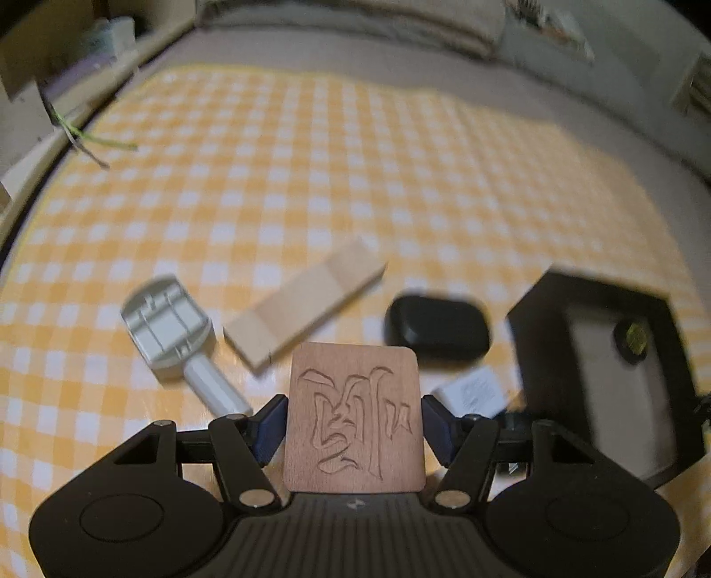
the spot at pixel 184,347 vs the spot at pixel 553,199 nearer camera:
The spot at pixel 184,347.
the spot at pixel 429,287 depth value:
27.1 centimetres.
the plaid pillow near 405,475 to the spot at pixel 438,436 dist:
Not found.
tile position in the image:
353,418
